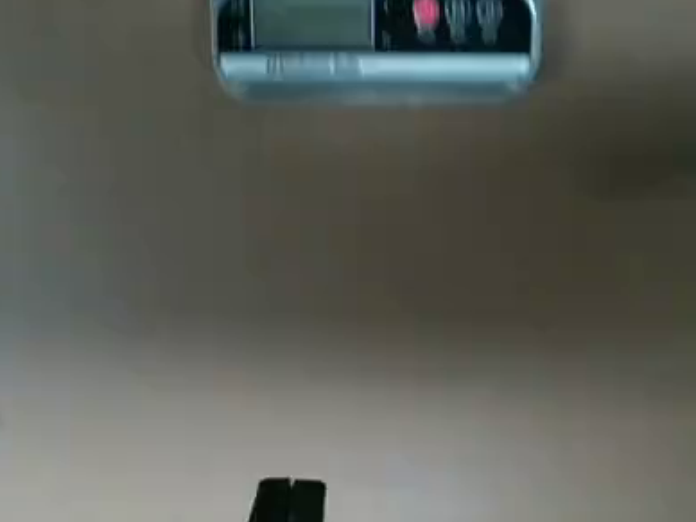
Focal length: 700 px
1. Give a pixel on the grey display, and its distance along the optical axis in cm.
(313, 18), 31.6 cm
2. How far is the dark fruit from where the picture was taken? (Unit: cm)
no dark fruit in this image
